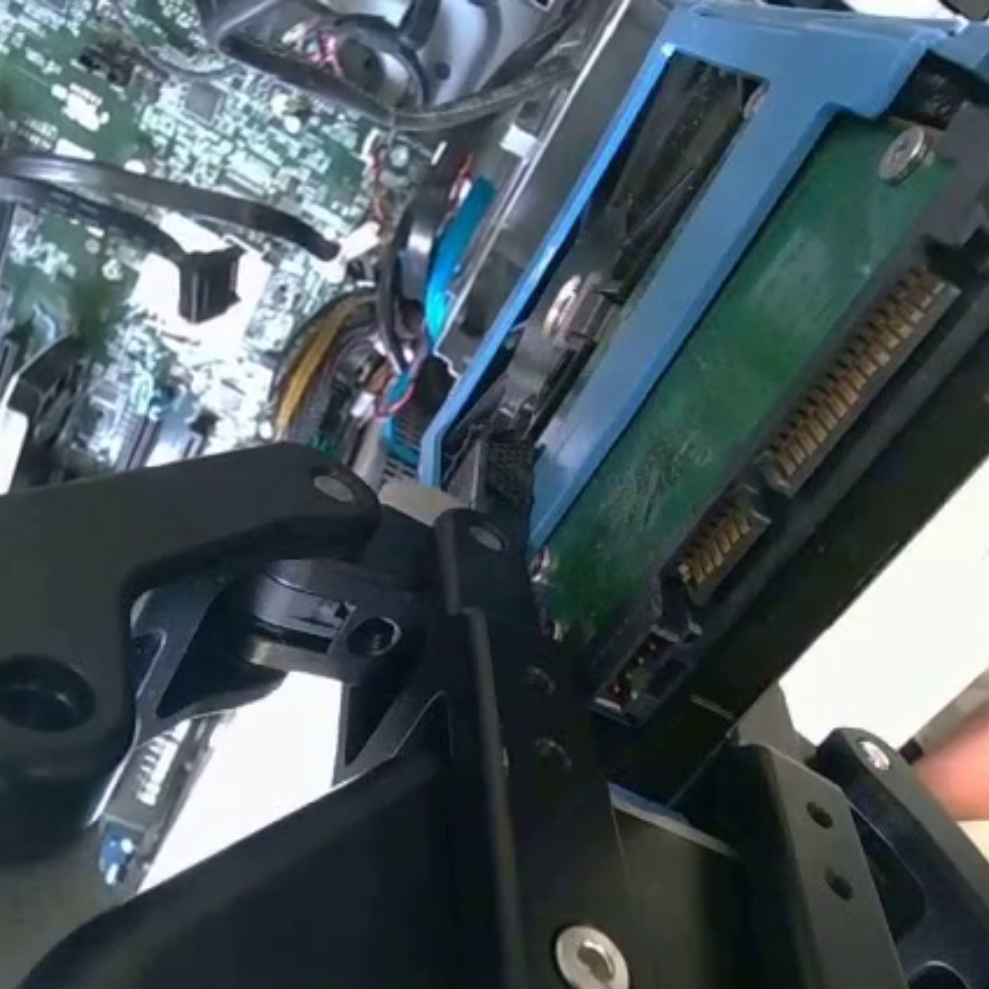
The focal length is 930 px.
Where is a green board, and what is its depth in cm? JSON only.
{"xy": [838, 227], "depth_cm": 9.8}
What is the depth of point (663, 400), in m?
0.12
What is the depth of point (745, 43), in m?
0.14
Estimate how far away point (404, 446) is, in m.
0.33
